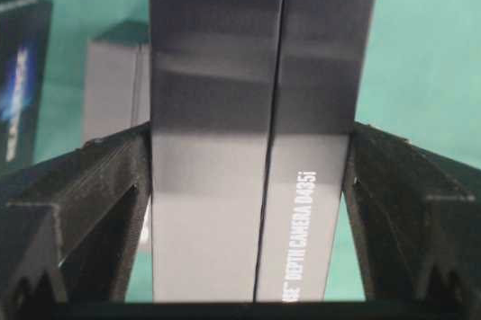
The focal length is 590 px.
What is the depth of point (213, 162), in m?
0.14
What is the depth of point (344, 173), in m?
0.15
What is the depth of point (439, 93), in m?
0.45
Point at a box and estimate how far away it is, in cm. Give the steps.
Position in the image: (262, 114)
Edges: (151, 95), (357, 95)
Span in pixels = 357 - 151 = 206 px
Physical span ≈ 4.6 cm
Distance from the camera = focal length × physical span / span in pixels = 590 × 4.6 / 206 = 13.2 cm
